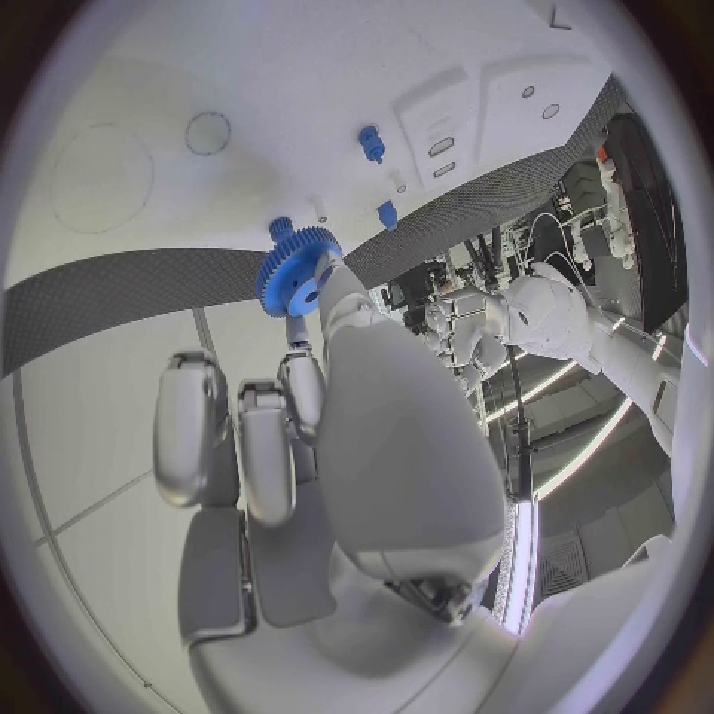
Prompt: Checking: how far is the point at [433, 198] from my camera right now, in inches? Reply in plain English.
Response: The camera sees the point at [433, 198] at a depth of 9.2 inches.

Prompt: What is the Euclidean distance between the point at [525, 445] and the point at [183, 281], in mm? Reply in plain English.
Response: The distance from the point at [525, 445] to the point at [183, 281] is 938 millimeters.

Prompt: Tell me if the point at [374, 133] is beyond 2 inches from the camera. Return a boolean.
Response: True

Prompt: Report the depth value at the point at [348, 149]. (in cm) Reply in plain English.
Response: Looking through the camera, the point at [348, 149] is about 12.1 centimeters away.

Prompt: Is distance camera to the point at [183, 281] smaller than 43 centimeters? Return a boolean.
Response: True

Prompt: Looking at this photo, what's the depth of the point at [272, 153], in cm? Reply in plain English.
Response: Measured from the camera, the point at [272, 153] is 9.9 centimeters away.

